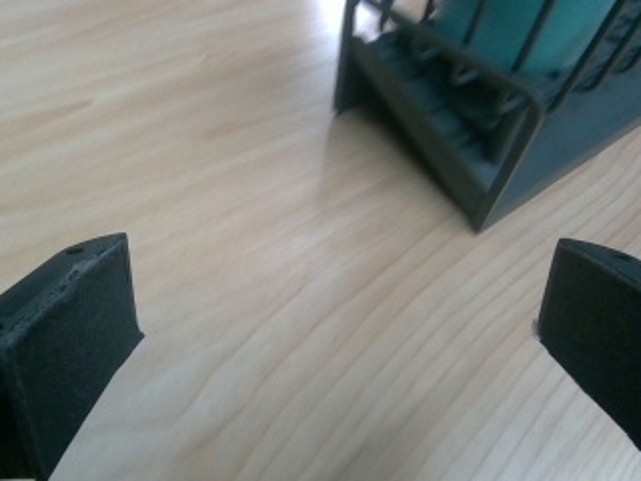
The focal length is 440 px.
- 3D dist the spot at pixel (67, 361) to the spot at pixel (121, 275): 19 millimetres.
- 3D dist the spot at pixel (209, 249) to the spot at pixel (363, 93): 118 millimetres.
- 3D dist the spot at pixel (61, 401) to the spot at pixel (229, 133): 162 millimetres.
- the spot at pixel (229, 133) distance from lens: 207 millimetres.
